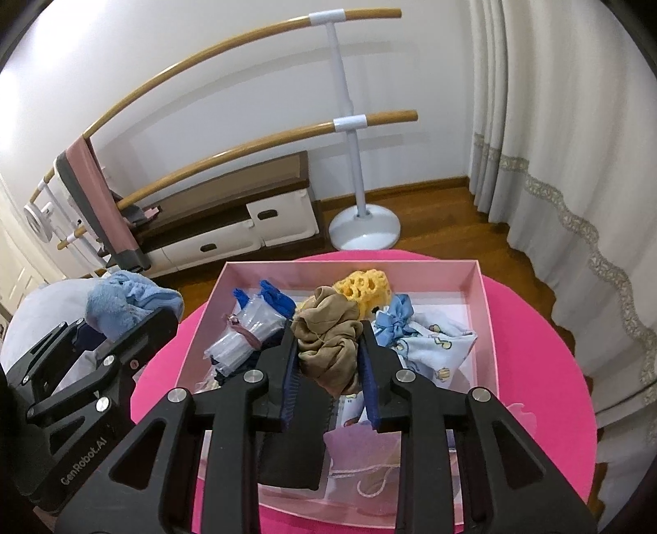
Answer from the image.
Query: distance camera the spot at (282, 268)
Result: 28.0 cm
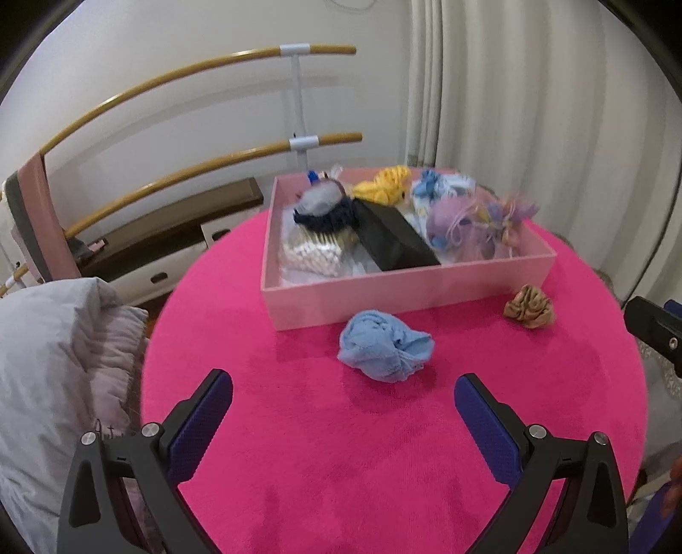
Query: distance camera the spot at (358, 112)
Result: 130.0 cm
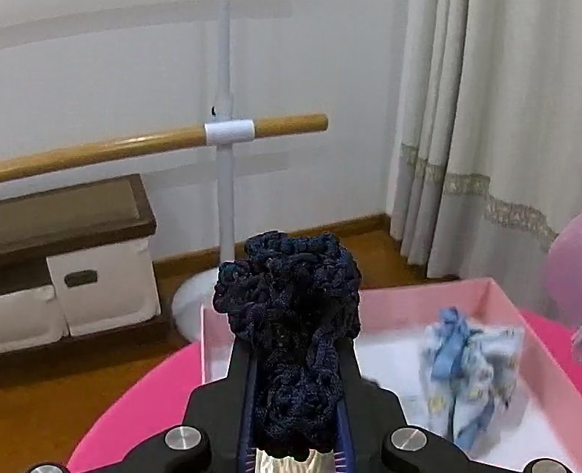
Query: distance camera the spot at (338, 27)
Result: 152.6 cm
